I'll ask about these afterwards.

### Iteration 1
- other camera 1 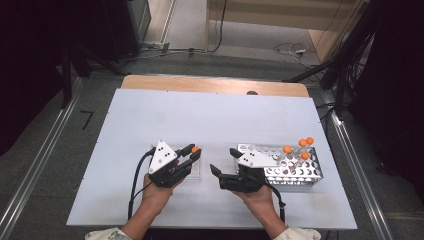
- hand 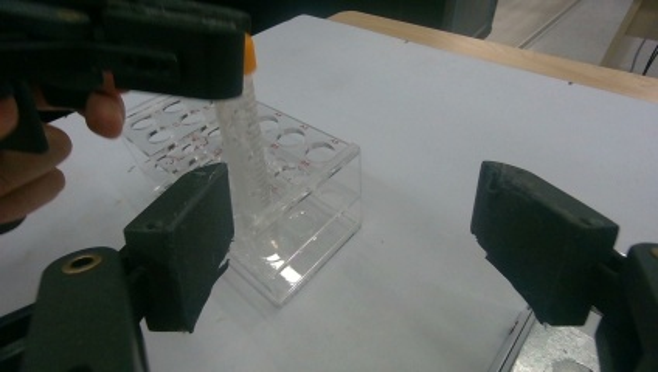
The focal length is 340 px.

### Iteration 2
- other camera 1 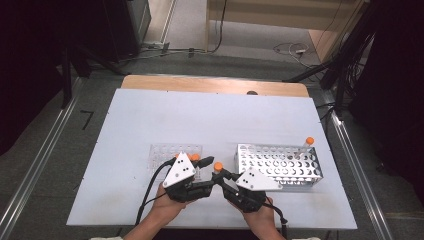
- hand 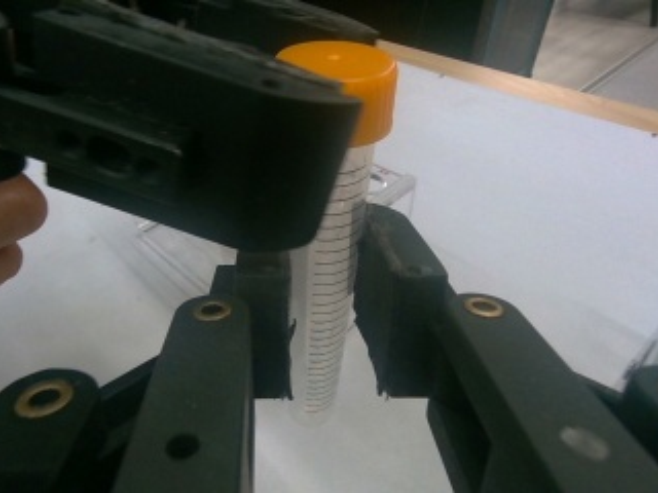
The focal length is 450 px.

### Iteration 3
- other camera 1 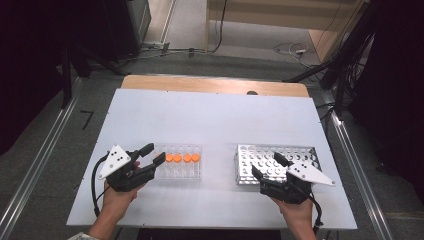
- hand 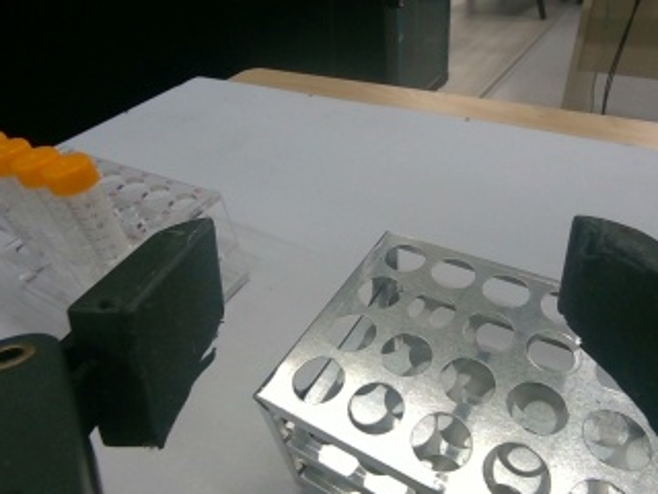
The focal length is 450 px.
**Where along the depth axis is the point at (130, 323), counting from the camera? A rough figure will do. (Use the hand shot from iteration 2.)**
234 mm

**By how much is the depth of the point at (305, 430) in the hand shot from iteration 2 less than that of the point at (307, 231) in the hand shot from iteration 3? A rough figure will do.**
151 mm

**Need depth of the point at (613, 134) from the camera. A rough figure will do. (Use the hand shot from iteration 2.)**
394 mm

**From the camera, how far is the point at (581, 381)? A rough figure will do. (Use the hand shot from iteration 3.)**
143 mm

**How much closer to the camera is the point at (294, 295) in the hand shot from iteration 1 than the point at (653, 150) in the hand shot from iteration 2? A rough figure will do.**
168 mm

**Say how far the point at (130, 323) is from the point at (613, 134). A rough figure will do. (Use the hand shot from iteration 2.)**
404 mm

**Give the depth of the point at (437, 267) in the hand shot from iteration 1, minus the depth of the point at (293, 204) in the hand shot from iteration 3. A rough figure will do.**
-164 mm

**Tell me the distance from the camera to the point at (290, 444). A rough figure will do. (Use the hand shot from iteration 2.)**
189 mm

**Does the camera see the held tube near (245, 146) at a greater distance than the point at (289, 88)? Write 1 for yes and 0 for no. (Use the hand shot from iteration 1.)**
0

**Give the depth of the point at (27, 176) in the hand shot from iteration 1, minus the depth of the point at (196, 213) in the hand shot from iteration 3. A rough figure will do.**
-112 mm

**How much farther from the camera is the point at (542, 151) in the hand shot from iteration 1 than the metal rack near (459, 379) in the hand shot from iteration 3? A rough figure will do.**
127 mm

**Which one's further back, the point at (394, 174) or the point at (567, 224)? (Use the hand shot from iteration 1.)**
The point at (394, 174)

